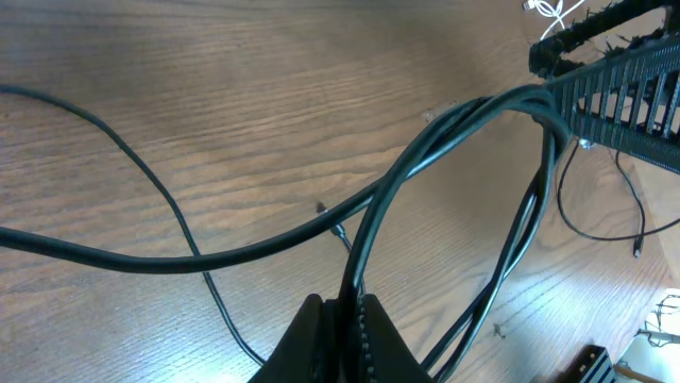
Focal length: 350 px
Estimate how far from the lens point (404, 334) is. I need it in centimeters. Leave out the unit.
38.4
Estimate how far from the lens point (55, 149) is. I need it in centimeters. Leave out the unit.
25.5
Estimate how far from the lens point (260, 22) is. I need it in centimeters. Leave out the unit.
35.1
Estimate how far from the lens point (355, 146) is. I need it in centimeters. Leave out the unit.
38.6
